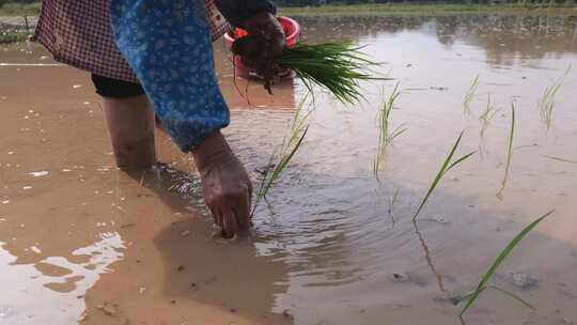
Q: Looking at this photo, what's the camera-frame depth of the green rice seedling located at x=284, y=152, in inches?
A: 53.4
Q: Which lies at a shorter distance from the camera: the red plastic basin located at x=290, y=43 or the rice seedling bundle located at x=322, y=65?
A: rice seedling bundle
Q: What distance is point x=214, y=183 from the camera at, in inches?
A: 38.3
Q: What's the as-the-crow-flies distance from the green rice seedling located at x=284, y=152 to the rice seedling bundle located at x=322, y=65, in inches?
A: 7.7
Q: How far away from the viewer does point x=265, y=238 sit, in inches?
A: 40.6
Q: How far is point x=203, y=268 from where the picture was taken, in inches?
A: 38.1
